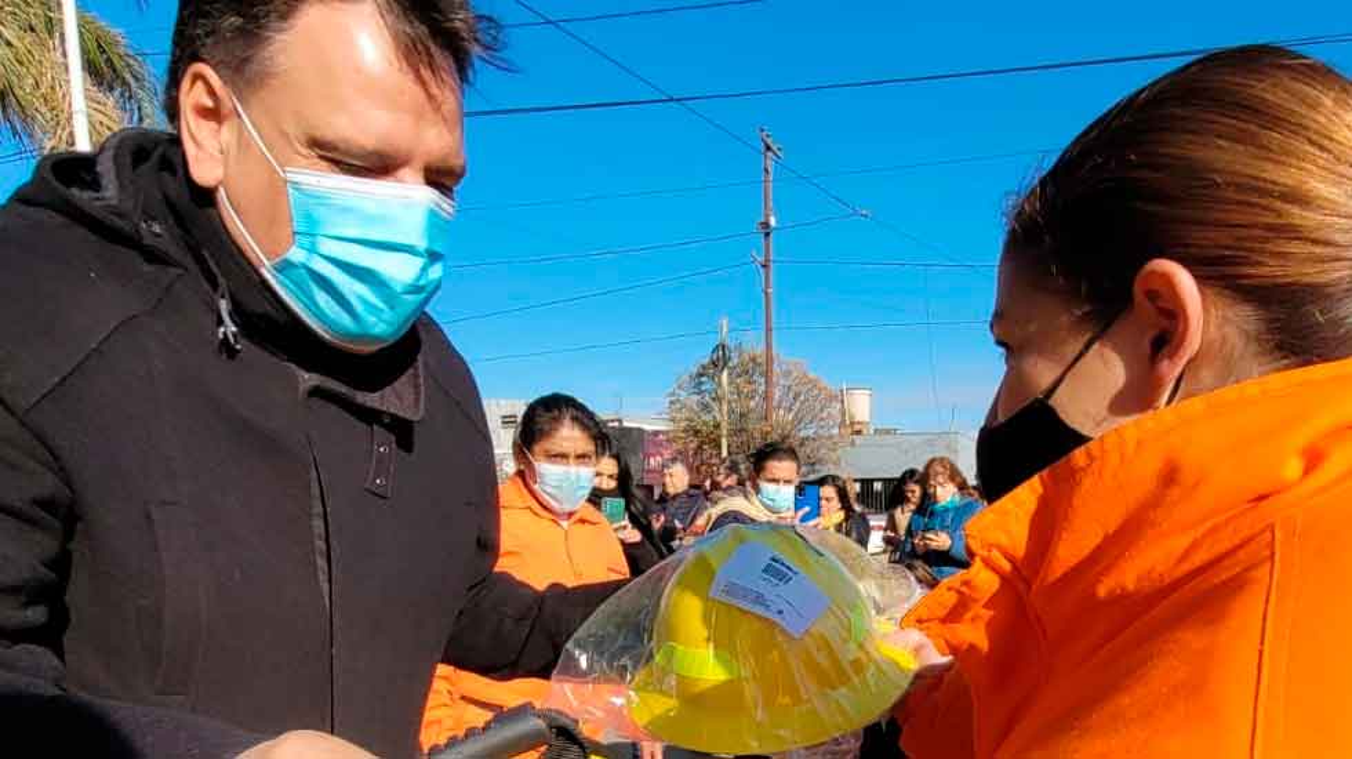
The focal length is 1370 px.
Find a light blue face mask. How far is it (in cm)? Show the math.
Position in the image: (355, 253)
Edge pixels: (236, 109), (426, 302)
Apparent size = √((426 - 236)² + (302 - 109)²) = 271 px
Physical size ≈ 15.0 cm
Distance = focal length · physical size / apparent size = 1370 · 15.0 / 271 = 75.8 cm
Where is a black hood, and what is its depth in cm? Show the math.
Position in the image: (196, 244)
Edge pixels: (58, 153), (420, 413)
Apparent size = √((420 - 58)² + (413 - 153)²) = 446 px
Physical size ≈ 23.5 cm
Distance = focal length · physical size / apparent size = 1370 · 23.5 / 446 = 72.2 cm
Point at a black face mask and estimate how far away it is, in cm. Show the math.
Position in the image: (1028, 438)
Edge pixels: (982, 494), (1111, 322)
Apparent size = √((1111 - 982)² + (494 - 322)²) = 215 px
Physical size ≈ 11.2 cm
Distance = focal length · physical size / apparent size = 1370 · 11.2 / 215 = 71.4 cm
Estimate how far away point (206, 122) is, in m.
0.735
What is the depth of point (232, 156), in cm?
73.6
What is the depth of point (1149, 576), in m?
0.592
